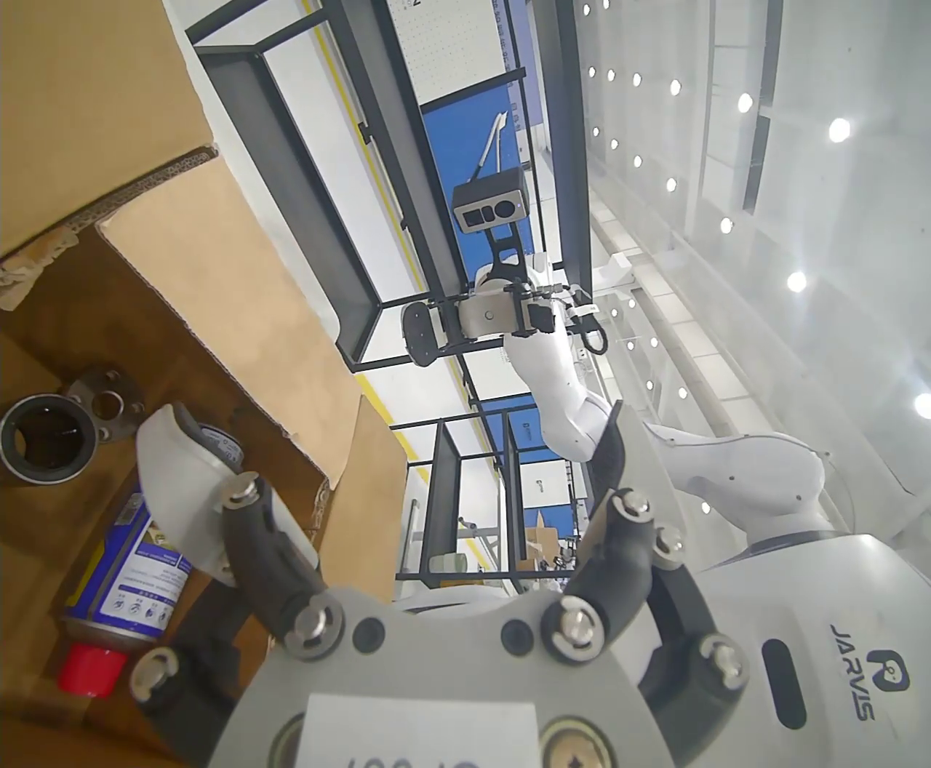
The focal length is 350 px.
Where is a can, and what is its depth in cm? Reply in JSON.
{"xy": [121, 606], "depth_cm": 19.8}
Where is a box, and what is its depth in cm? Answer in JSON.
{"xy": [137, 254], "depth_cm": 15.2}
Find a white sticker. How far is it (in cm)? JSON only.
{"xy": [347, 732], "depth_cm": 4.5}
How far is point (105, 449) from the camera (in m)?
0.258
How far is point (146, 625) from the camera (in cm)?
20.9
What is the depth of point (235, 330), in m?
0.208
